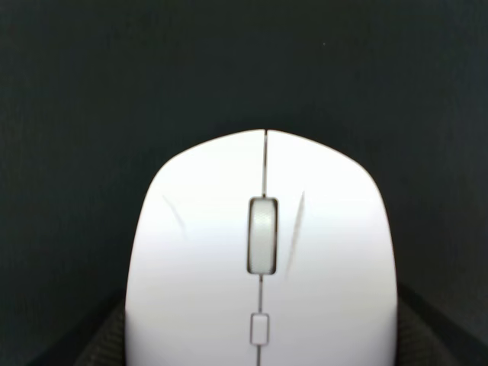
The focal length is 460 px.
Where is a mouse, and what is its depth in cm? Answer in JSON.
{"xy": [263, 259], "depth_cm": 9.5}
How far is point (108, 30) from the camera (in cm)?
11.0
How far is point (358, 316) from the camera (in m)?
0.093
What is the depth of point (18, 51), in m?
0.109
